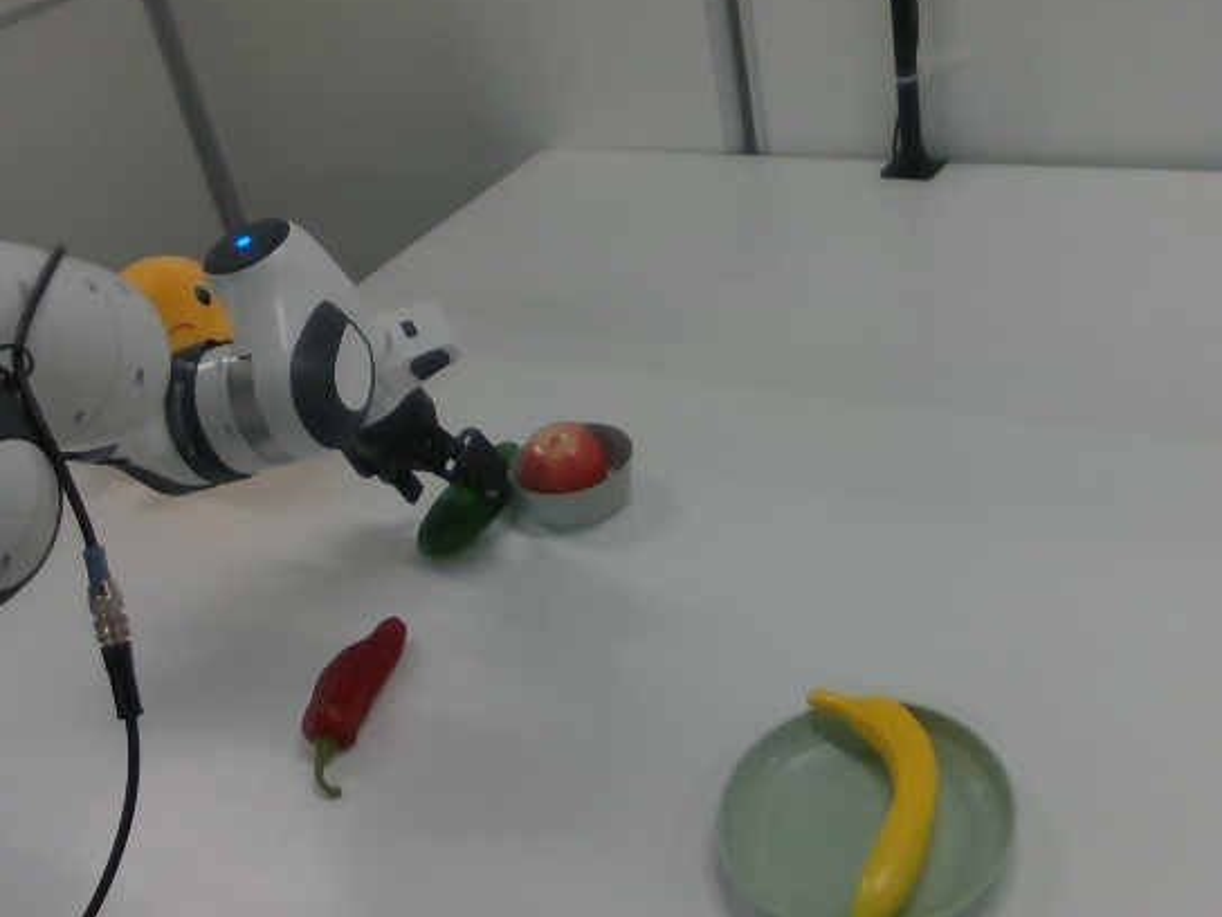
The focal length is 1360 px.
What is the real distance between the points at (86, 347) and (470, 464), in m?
0.47
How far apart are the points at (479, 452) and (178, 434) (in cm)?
27.3
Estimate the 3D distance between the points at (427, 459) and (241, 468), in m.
0.21
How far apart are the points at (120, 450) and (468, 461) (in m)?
0.31
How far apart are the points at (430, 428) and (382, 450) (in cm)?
4.4
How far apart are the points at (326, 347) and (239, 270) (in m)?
0.08
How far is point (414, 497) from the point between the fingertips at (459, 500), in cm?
4.5
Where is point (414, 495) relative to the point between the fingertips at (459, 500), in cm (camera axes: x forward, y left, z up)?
1.0, 4.4, 0.4
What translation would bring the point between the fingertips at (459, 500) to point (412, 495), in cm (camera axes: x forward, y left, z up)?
0.7, 4.5, 0.4
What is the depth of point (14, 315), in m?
0.68
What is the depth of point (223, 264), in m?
0.99
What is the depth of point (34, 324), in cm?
68.6
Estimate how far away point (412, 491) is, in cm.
127.4
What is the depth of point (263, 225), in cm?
101.3
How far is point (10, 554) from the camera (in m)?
0.60
